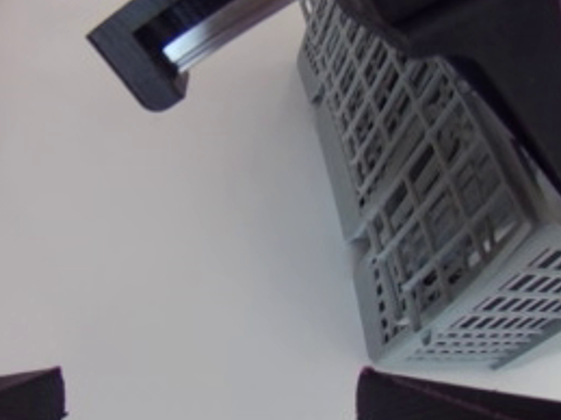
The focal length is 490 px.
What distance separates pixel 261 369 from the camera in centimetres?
19.2

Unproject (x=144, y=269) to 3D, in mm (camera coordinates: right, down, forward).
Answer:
(-58, 25, 205)

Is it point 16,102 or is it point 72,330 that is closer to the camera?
point 72,330

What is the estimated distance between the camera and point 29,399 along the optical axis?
8.4 cm

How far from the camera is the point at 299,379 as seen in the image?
0.19 metres

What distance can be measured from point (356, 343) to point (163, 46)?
16.2 centimetres

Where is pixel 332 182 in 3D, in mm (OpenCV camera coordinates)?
(27, -14, 258)

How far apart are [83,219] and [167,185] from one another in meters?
0.04

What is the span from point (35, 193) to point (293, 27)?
8.73 inches

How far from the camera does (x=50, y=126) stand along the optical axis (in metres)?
0.24

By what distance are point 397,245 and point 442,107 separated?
0.06m

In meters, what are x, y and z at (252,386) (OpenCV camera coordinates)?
(-0.010, 0.070, 0.187)

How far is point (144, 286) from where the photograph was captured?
20.0cm

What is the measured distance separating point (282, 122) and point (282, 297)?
111 millimetres

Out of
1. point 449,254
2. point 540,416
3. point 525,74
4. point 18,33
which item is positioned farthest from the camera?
point 18,33

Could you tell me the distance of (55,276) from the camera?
193 mm

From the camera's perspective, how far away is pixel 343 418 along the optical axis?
187 mm

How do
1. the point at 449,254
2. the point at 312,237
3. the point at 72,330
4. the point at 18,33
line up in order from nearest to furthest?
1. the point at 449,254
2. the point at 72,330
3. the point at 312,237
4. the point at 18,33

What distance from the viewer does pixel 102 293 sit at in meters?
0.19

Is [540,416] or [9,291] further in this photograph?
[9,291]

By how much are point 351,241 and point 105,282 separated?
4.53 inches

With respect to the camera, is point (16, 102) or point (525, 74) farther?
point (16, 102)

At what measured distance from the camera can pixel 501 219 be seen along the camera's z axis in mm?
126
